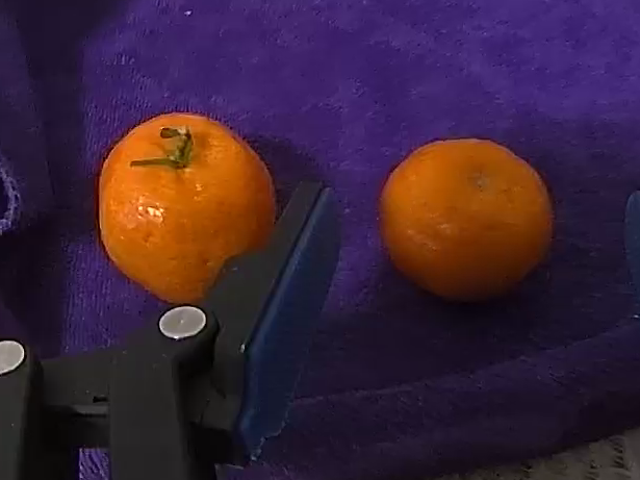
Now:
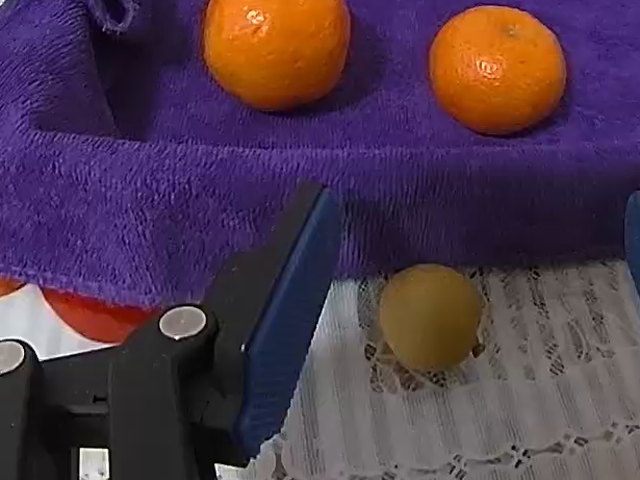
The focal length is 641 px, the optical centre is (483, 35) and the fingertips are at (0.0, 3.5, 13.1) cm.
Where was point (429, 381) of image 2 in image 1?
out of view
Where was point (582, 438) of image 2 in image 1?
out of view
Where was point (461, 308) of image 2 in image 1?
out of view
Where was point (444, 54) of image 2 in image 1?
[398, 214]
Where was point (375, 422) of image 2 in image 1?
out of view
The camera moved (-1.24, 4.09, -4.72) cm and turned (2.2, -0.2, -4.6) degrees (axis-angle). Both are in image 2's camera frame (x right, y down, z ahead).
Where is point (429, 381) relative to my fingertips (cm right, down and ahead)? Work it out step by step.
Same point in image 1: out of view, so can't triangulate
Depth ≈ 13.9 cm
Right of the camera ≈ -1.3 cm
Down from the camera ≈ 8.4 cm
From the fingertips = (right, down, depth) - fingertips = (-1.3, 8.4, 13.9) - (0.0, 3.5, 13.1) = (-1.3, 4.9, 0.8) cm
Would closing now pinch that exact spot? no
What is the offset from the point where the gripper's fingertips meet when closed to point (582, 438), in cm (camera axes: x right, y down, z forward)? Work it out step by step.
Same point in image 1: out of view, so can't triangulate
Depth ≈ 13.4 cm
Right of the camera ≈ 2.4 cm
Down from the camera ≈ 9.9 cm
From the fingertips = (right, down, depth) - fingertips = (2.4, 9.9, 13.4) - (0.0, 3.5, 13.1) = (2.4, 6.4, 0.3) cm
Would closing now pinch that exact spot? no
